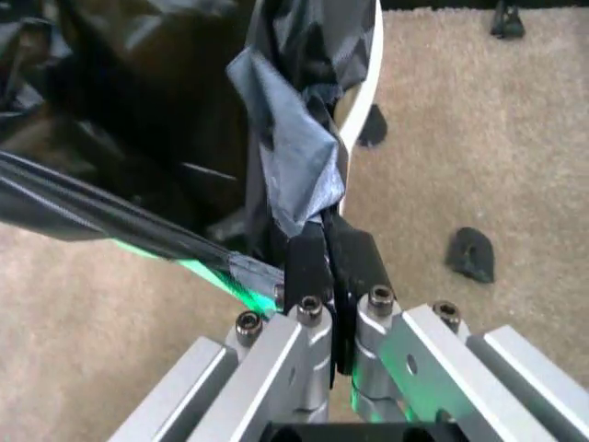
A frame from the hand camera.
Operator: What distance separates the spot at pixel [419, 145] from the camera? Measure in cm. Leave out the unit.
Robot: 47.3
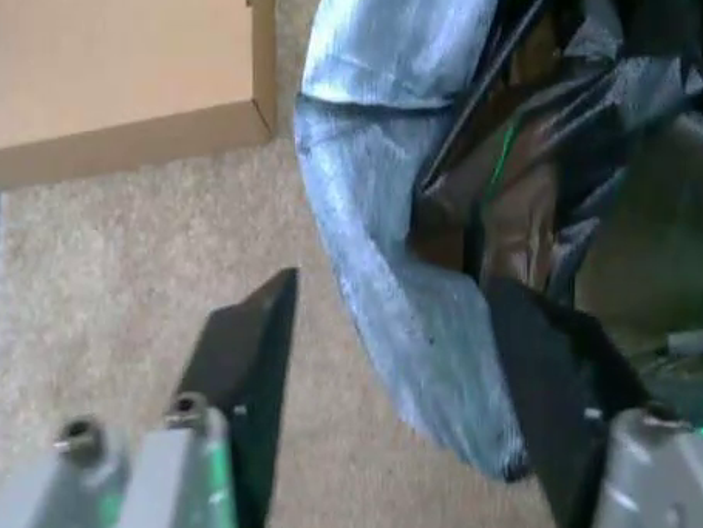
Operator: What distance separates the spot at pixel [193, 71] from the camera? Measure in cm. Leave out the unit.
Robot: 42.2
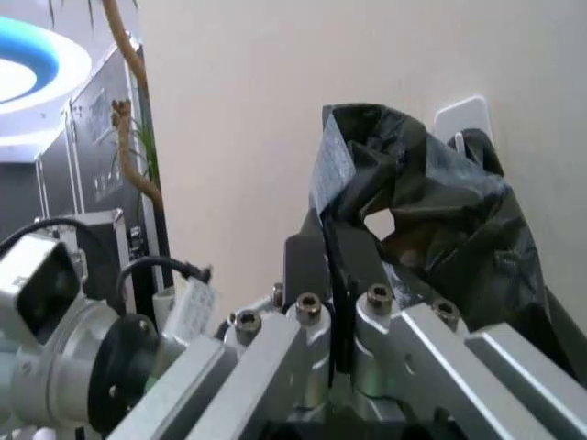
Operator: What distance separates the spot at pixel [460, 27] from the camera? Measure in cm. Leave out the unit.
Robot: 31.4
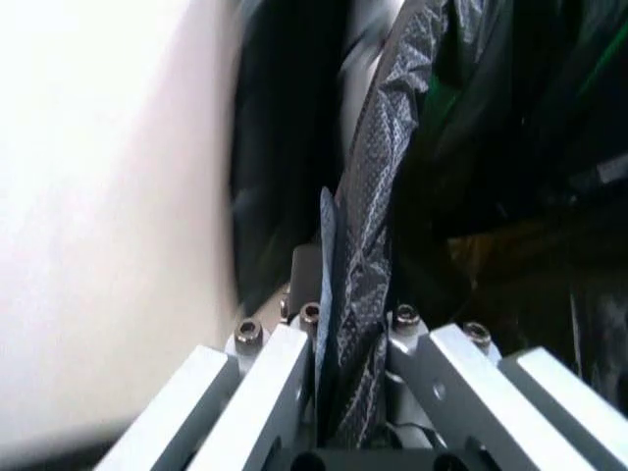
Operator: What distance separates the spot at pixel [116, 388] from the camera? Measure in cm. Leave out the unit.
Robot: 37.6
